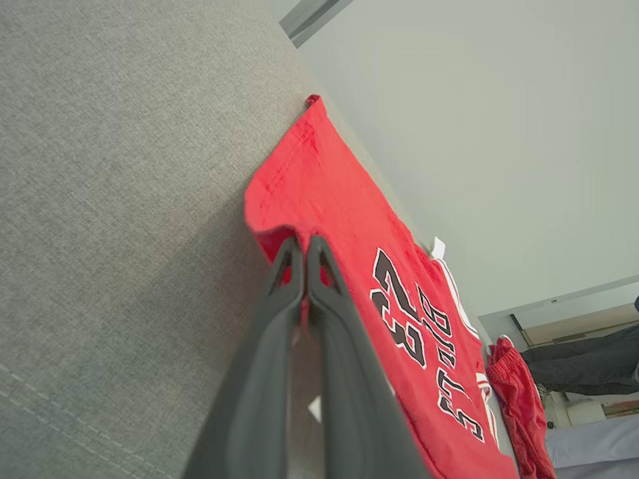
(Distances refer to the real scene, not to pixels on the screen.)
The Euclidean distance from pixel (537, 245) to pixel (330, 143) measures 0.733 m.
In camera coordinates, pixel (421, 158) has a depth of 0.773 m.
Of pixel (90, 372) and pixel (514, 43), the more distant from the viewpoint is pixel (514, 43).
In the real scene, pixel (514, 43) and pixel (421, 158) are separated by 0.272 m, point to point.
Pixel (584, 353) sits 2.106 m from the camera.
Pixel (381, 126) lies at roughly 0.751 m from the camera.
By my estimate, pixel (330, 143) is 0.316 m from the camera.
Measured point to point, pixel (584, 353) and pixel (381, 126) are 2.244 m apart.
